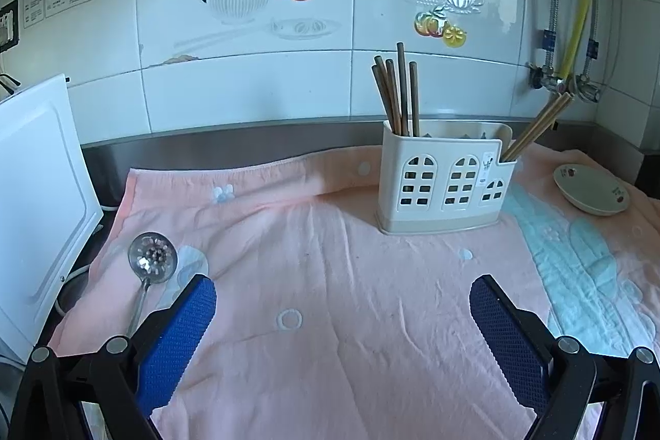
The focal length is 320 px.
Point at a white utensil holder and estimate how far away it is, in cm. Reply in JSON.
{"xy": [443, 182], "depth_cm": 38.9}
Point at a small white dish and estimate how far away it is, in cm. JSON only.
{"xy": [595, 191], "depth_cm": 50.9}
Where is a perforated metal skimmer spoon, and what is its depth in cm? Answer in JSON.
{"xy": [152, 256], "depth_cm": 32.3}
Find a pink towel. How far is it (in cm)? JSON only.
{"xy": [389, 388], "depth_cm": 23.5}
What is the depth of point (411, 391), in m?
0.231
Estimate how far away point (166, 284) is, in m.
0.324
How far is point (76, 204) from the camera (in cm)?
33.2
